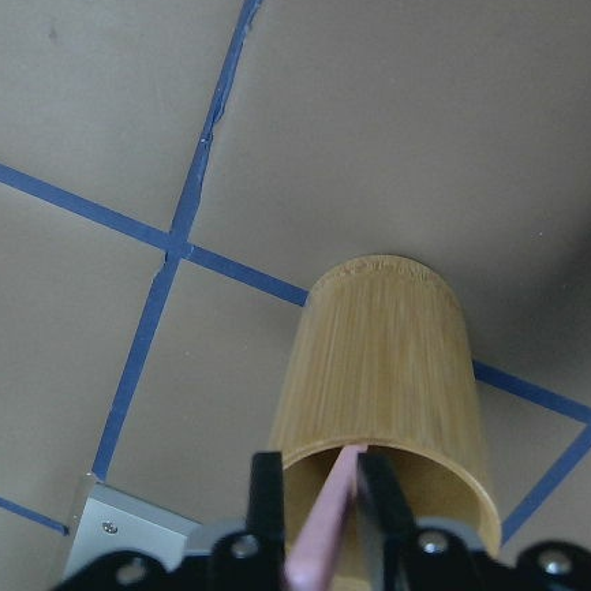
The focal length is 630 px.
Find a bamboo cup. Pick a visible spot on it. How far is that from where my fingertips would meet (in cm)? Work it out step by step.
Where the fingertips would meet: pixel (318, 492), depth ≈ 16.0 cm
Bamboo cup: pixel (380, 371), depth ≈ 22.2 cm
Forward = object depth − fingertip depth = 22.2 − 16.0 = 6.2 cm
Right of the fingertips ≈ 2.6 cm
Down from the fingertips ≈ -2.0 cm
Total distance = √(forward² + right² + down²) = √(6.2² + 2.6² + (-2.0)²) = 7.0 cm
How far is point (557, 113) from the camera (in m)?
0.261
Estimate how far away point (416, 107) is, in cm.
26.9
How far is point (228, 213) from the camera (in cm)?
30.8
